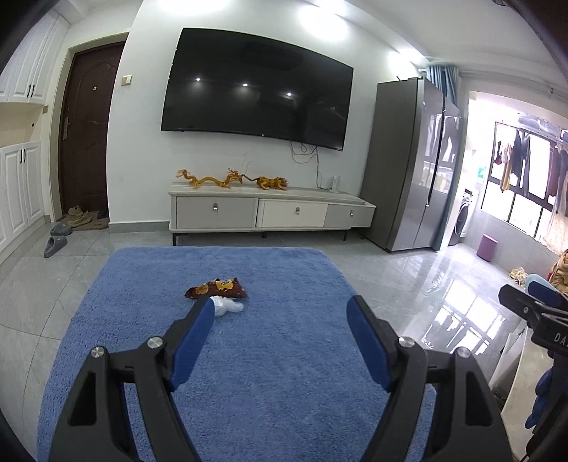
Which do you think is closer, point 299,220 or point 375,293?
point 375,293

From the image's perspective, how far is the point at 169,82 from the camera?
44.15 inches

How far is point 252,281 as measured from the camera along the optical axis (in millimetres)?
461

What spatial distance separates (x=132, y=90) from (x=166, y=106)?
1.258 feet

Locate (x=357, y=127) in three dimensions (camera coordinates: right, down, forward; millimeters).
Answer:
(784, -1149, 1926)

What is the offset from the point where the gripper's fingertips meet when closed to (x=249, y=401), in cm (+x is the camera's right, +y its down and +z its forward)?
(-4.0, 17.1, 8.9)

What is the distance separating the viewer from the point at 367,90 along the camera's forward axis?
1.778m

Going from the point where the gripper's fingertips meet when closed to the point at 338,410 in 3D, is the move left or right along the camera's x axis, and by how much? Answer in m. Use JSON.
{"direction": "right", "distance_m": 0.076}

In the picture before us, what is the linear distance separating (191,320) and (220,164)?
1712mm

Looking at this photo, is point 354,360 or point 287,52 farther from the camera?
point 287,52

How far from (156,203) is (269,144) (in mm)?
1057

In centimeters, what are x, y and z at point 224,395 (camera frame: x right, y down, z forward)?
(-7.3, 20.1, 22.1)

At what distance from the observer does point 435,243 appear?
7.400 feet

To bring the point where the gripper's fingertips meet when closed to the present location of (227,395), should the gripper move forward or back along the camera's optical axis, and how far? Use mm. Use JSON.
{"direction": "forward", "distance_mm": 91}

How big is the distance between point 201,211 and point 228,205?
0.196m

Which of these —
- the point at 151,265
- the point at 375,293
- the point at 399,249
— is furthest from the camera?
the point at 399,249

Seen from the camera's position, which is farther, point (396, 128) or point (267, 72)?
point (396, 128)

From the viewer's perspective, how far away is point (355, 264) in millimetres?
1659

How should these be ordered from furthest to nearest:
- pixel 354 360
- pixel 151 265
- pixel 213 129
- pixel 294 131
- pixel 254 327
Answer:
pixel 294 131 → pixel 213 129 → pixel 151 265 → pixel 254 327 → pixel 354 360

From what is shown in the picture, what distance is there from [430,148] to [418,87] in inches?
23.65

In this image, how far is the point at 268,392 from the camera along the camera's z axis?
236 millimetres

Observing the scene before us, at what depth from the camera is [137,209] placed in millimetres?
1500

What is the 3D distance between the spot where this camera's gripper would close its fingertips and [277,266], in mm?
401

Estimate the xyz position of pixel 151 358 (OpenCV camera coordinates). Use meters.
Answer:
(-0.048, 0.044, 0.061)

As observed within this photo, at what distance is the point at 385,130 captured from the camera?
72.12 inches

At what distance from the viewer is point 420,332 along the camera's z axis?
3.199 feet

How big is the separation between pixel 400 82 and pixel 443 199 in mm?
1385
